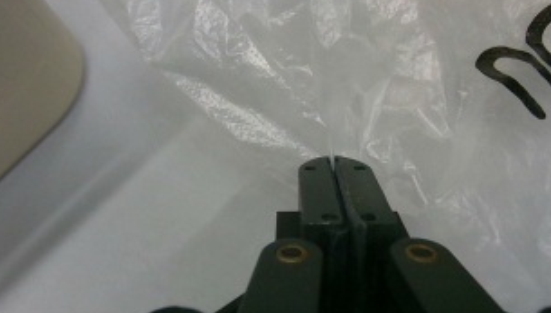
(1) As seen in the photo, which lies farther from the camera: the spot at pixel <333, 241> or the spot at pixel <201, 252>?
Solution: the spot at pixel <201, 252>
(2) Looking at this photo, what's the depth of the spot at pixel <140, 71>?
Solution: roughly 15.3 centimetres
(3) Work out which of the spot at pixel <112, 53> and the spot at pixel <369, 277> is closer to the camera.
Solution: the spot at pixel <369, 277>
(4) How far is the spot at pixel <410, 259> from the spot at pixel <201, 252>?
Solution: roughly 7.7 centimetres
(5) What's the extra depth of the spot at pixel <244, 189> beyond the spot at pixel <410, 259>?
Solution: roughly 6.5 centimetres
